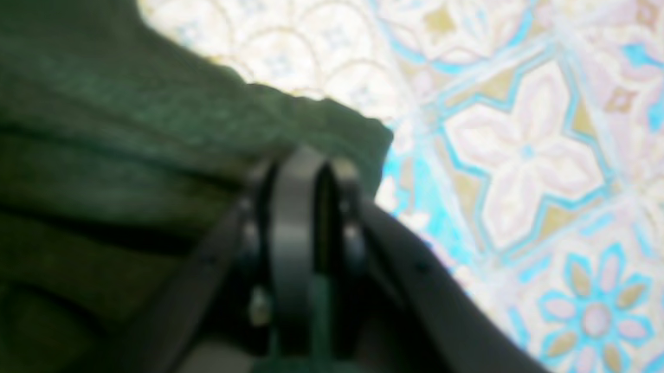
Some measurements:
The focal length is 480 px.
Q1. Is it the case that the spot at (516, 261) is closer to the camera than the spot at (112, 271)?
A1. No

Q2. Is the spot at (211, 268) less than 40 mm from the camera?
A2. No

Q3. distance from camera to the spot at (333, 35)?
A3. It's 215 mm away.

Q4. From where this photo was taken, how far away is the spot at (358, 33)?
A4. I'd say 218 mm.

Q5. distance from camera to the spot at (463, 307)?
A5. 73 mm from the camera.

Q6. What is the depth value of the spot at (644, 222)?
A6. The spot at (644, 222) sits about 250 mm away.

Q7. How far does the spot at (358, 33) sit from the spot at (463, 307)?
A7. About 169 mm apart.

